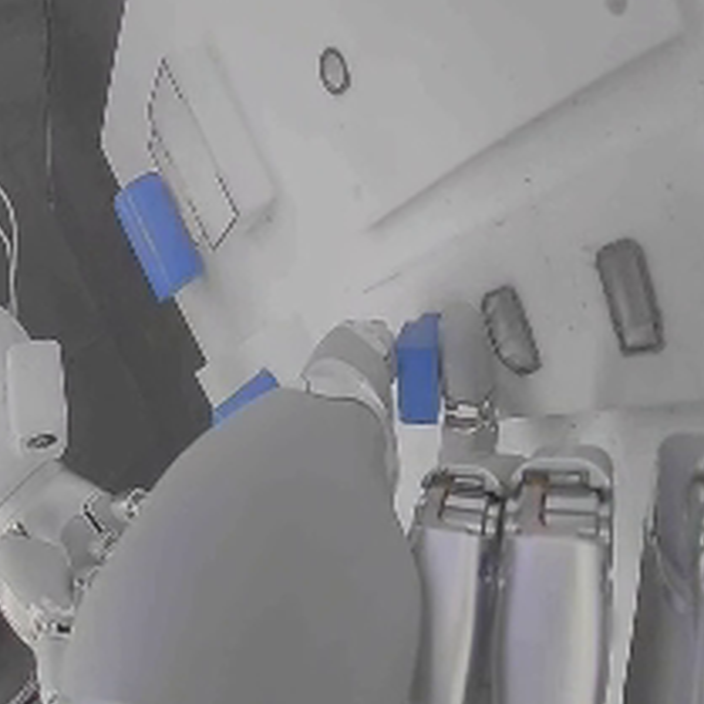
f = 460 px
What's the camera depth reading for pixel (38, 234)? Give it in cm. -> 92
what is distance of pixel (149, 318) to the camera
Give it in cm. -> 43
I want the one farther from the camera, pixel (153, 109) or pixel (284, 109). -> pixel (153, 109)
